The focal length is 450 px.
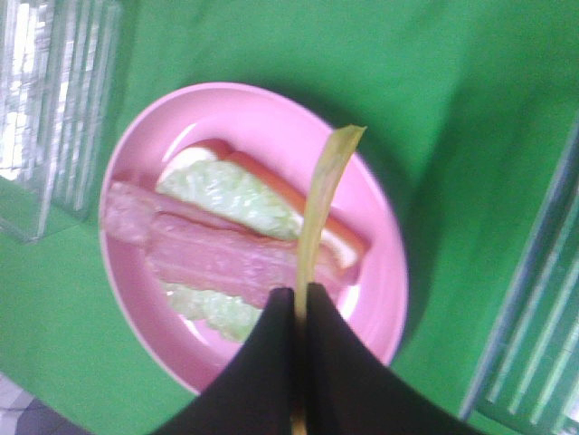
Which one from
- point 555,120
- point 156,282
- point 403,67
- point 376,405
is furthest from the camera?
point 156,282

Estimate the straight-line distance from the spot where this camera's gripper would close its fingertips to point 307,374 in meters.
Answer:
0.02

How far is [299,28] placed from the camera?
10.37 inches

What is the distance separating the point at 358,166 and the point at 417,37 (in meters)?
0.08

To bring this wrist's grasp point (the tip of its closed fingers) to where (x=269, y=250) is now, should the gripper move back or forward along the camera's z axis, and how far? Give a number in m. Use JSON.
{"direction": "forward", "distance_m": 0.141}

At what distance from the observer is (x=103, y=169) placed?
1.127ft

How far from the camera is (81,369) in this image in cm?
39.7

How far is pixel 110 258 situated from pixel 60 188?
90 millimetres

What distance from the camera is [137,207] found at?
0.30 metres

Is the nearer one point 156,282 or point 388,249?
point 388,249

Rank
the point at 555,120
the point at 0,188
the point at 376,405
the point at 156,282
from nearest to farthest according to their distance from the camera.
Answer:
the point at 376,405
the point at 555,120
the point at 156,282
the point at 0,188

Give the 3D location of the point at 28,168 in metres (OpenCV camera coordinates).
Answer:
(-0.213, -0.027, 0.373)

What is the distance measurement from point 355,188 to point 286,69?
8.3cm

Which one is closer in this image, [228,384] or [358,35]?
[228,384]

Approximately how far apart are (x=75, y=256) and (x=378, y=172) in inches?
10.28

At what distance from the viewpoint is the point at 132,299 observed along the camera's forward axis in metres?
0.32

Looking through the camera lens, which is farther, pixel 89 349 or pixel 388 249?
pixel 89 349

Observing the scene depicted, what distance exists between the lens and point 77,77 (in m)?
0.34

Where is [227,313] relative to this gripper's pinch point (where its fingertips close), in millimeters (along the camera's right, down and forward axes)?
(-39, 39, 166)

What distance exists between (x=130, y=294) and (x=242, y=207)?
115 mm

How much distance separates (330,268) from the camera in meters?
0.26

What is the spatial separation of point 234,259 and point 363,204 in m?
0.08

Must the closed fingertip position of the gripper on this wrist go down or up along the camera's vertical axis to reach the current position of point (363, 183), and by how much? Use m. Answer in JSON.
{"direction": "up", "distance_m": 0.041}

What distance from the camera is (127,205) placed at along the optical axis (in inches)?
11.76

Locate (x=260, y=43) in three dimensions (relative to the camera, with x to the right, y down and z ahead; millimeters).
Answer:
(-18, -95, 275)

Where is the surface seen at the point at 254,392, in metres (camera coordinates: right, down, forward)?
(-0.005, 0.029, 0.070)

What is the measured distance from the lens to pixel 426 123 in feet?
0.80
